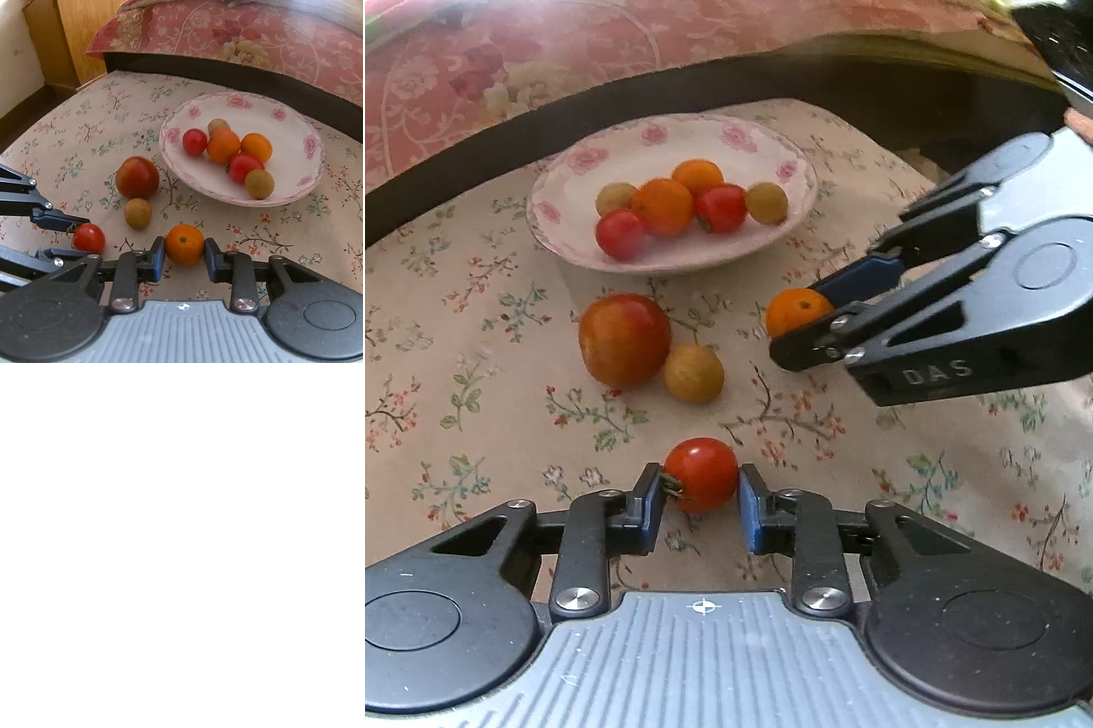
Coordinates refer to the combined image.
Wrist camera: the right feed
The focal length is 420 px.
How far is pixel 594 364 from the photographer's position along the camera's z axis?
0.176 metres

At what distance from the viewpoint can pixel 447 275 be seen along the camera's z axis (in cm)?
24.3

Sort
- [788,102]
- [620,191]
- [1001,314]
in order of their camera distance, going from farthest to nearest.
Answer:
[788,102] → [620,191] → [1001,314]

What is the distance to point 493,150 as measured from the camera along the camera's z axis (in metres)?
0.282

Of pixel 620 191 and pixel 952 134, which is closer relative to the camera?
pixel 620 191

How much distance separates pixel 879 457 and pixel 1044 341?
0.385 feet

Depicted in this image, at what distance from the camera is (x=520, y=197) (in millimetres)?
289

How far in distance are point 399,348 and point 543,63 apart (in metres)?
0.251

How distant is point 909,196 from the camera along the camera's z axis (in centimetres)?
28.8

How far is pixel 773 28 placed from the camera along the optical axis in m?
0.315

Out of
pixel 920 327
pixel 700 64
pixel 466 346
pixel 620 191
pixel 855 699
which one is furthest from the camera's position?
pixel 700 64

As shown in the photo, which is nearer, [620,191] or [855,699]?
[855,699]

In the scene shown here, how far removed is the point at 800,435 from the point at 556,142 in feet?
1.038

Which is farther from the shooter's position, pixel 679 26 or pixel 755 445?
pixel 679 26

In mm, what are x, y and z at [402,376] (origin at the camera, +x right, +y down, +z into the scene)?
(-194, 6, 195)

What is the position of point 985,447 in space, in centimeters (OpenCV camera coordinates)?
(13.1, 4.1, 18.1)

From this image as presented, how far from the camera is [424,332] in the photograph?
21.4 cm

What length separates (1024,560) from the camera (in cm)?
14.8

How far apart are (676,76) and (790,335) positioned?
0.966 ft

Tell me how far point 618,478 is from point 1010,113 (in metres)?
0.937

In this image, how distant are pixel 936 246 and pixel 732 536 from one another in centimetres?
14.8

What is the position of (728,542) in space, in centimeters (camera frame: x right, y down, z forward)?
(0.1, 7.2, 15.9)

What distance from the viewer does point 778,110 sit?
1.183ft
